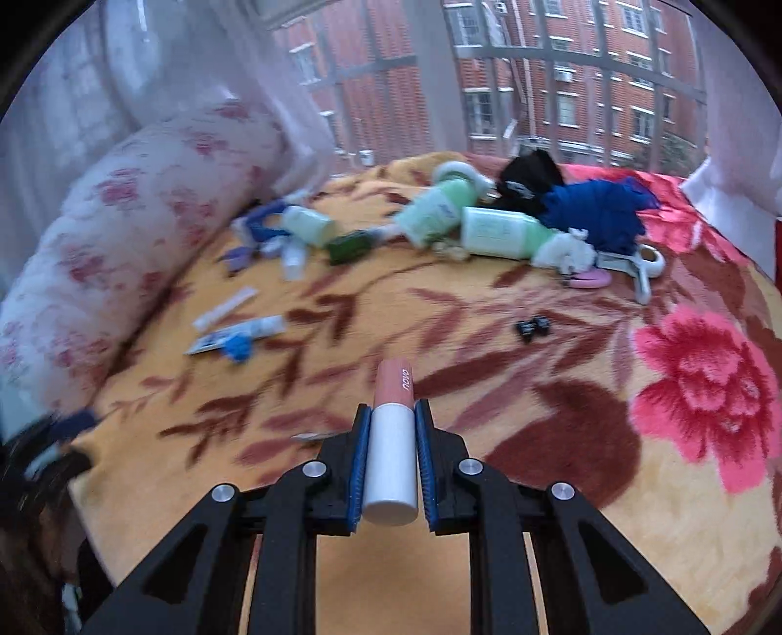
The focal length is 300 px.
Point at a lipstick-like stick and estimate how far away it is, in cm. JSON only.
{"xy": [392, 459], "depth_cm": 8.8}
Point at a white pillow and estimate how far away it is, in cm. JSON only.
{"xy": [159, 181], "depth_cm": 28.8}
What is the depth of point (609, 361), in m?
0.174
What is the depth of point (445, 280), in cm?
26.3
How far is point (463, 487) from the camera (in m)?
0.071
